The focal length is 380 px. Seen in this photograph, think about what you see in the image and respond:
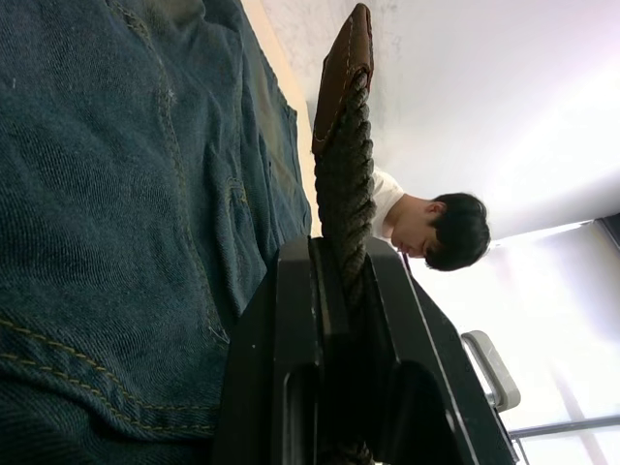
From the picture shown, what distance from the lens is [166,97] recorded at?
20.1 cm

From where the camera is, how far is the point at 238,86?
0.306 meters

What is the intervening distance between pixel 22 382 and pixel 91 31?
0.434ft

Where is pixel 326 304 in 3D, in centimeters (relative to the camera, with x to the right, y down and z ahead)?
(0.3, 1.3, 6.7)

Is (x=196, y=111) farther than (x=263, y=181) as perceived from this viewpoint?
No

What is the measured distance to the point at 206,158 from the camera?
0.243 meters

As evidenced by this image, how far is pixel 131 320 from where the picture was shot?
128 millimetres

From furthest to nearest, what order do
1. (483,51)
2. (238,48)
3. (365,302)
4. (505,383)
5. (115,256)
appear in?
(483,51) → (238,48) → (505,383) → (115,256) → (365,302)

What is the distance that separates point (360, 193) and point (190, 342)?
114 mm

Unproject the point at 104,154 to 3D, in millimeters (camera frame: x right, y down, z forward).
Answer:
(-75, -29, 140)

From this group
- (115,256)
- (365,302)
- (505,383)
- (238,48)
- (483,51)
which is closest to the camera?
(365,302)

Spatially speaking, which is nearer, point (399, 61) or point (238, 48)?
point (238, 48)

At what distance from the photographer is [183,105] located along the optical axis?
217 mm

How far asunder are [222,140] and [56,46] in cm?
13.8

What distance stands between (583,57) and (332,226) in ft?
4.173

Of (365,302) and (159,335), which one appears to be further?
(159,335)

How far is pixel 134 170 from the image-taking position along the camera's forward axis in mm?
154

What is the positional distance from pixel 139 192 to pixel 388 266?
121 millimetres

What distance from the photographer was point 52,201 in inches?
4.36

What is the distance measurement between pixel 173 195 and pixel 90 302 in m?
0.077

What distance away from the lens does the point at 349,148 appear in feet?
0.254

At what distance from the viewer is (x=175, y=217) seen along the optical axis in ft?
0.590

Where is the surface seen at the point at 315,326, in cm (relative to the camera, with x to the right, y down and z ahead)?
(0.1, 1.5, 6.1)
